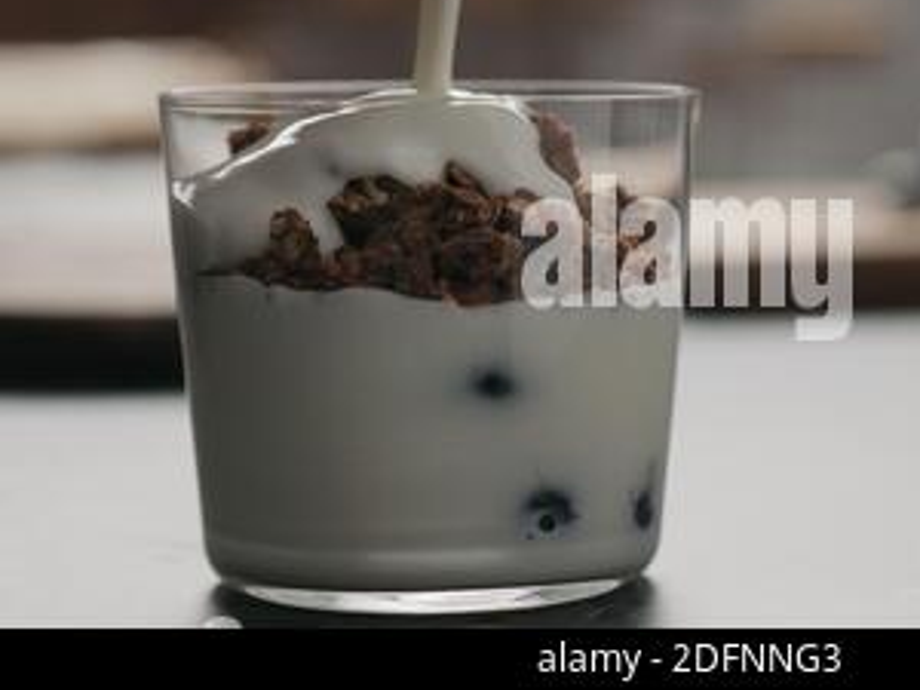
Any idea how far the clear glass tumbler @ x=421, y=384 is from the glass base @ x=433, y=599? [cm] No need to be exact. I get 3 centimeters.
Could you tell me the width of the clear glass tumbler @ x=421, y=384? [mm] That'd be about 94 millimeters.
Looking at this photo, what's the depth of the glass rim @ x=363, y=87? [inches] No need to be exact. It's about 26 inches away.
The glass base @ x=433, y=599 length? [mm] I'd guess 61 millimeters.
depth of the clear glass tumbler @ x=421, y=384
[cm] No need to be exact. Estimated at 64 centimeters.
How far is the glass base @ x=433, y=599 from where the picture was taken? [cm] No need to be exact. 64 centimeters or so.
